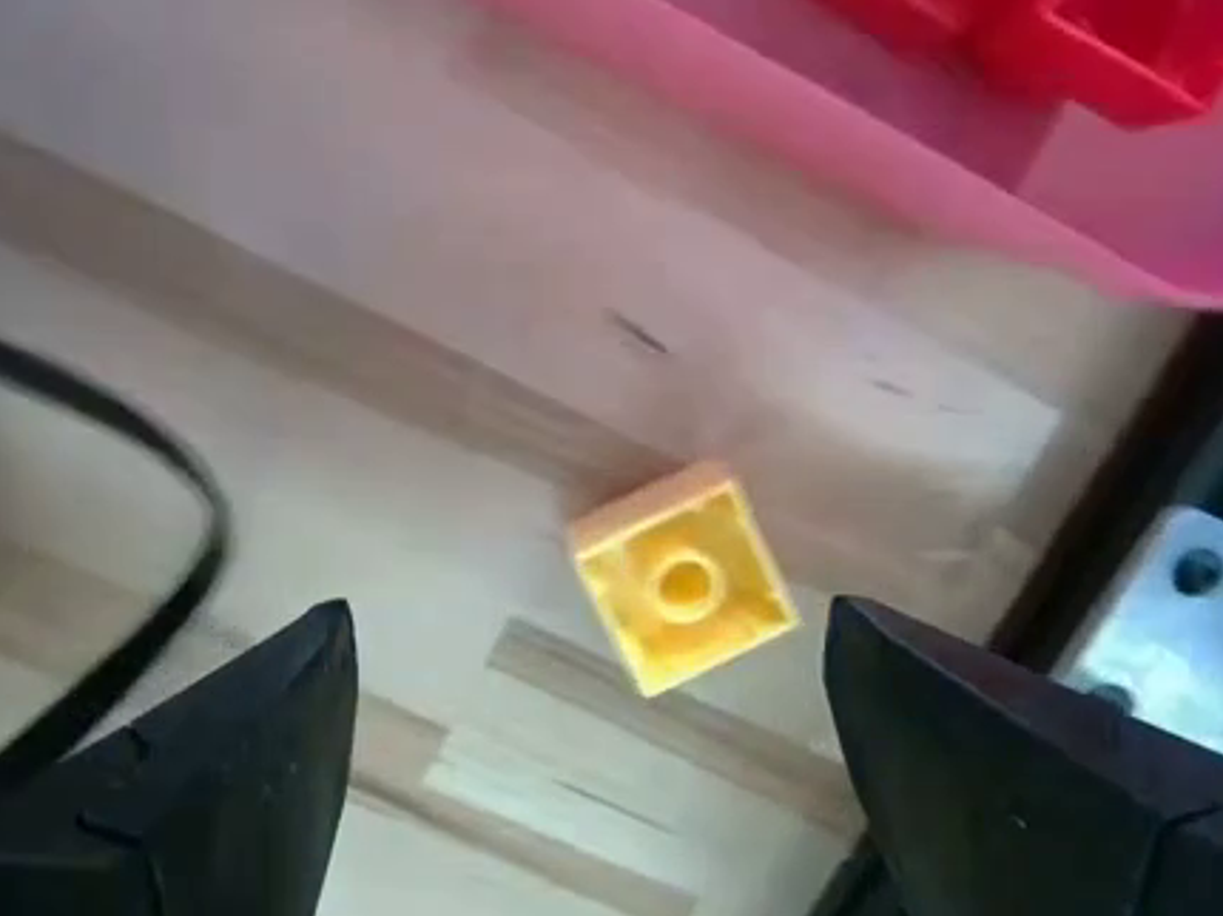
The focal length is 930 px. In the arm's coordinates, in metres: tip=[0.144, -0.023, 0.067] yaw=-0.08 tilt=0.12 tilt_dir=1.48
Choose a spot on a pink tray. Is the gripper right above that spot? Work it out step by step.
Pink tray: at (874, 126)
Going straight down, the gripper lands at: (578, 500)
Offset right in the image ≈ 0.031 m
Offset up in the image ≈ 0.061 m
Image right, in the arm's axes = (cos(yaw), sin(yaw)) = (cos(-0.08), sin(-0.08)) = (0.997, -0.080)
Image up, in the arm's axes = (-sin(yaw), cos(yaw)) = (0.080, 0.997)
Move = offset right × image right + offset up × image up = 0.031 × (0.997, -0.080) + 0.061 × (0.080, 0.997) = (0.036, 0.058) m
Target = tip + move = (0.144, -0.023) + (0.036, 0.058) = (0.180, 0.035) m
Distance to move = √(0.036² + 0.058²) = 0.068 m
Lined up (within 0.02 m)? 0.068 ≥ 0.02, so no
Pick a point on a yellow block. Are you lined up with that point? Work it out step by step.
Yellow block: at (672, 556)
Going straight down, the gripper lands at: (578, 500)
Offset right in the image ≈ 0.017 m
Offset up in the image ≈ -0.007 m
Image right, in the arm's axes = (cos(yaw), sin(yaw)) = (cos(-0.08), sin(-0.08)) = (0.997, -0.080)
Image up, in the arm's axes = (-sin(yaw), cos(yaw)) = (0.080, 0.997)
Move = offset right × image right + offset up × image up = 0.017 × (0.997, -0.080) + (-0.007) × (0.080, 0.997) = (0.016, -0.008) m
Target = tip + move = (0.144, -0.023) + (0.016, -0.008) = (0.160, -0.031) m
Distance to move = √(0.016² + (-0.008)²) = 0.018 m
Lined up (within 0.02 m)? 0.018 < 0.02, so yes
